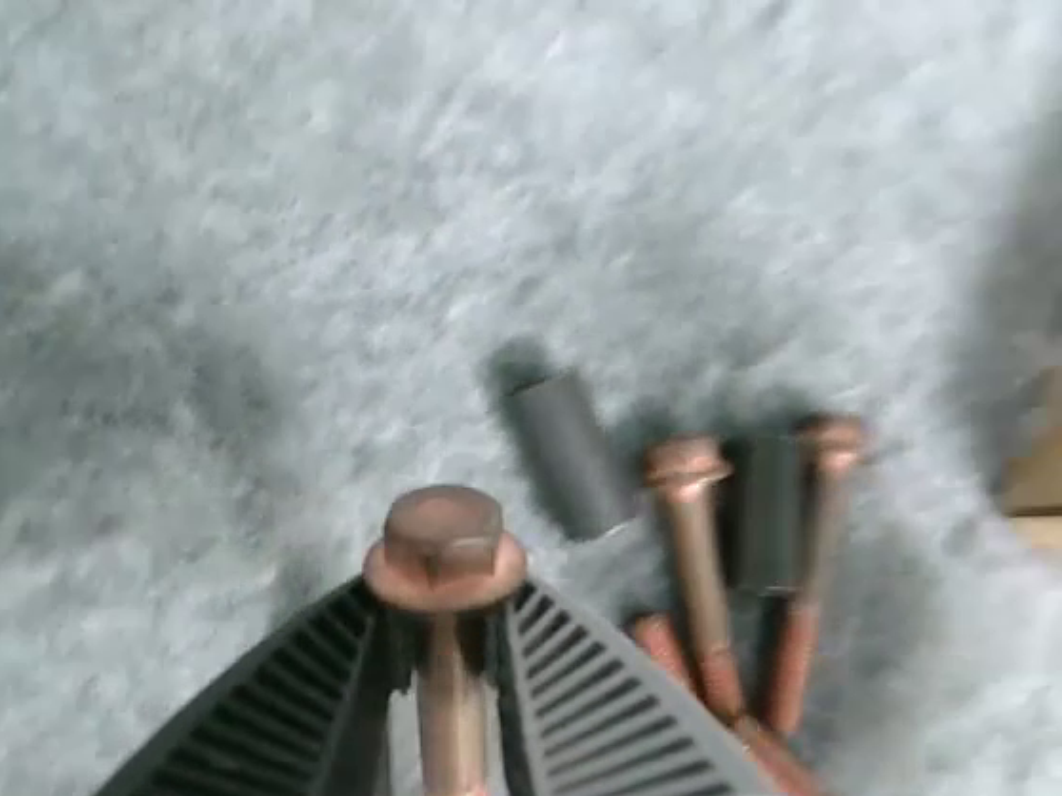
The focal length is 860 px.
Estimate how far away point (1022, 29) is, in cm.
24.5
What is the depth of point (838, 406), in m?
0.211
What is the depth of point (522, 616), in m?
0.110
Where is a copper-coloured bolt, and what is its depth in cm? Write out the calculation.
Location: (836, 437)
Opposite edges: (795, 730), (835, 418)
Apparent size = √((835 − 795)² + (730 − 418)²) = 315 px
Actual size ≈ 7.1 cm
Depth = focal length × actual size / apparent size = 860 × 7.1 / 315 = 19.4 cm
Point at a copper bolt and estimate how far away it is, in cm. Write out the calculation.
Location: (684, 465)
Opposite edges: (686, 438), (700, 678)
Apparent size = √((700 − 686)² + (678 − 438)²) = 240 px
Actual size ≈ 5.2 cm
Depth = focal length × actual size / apparent size = 860 × 5.2 / 240 = 18.6 cm
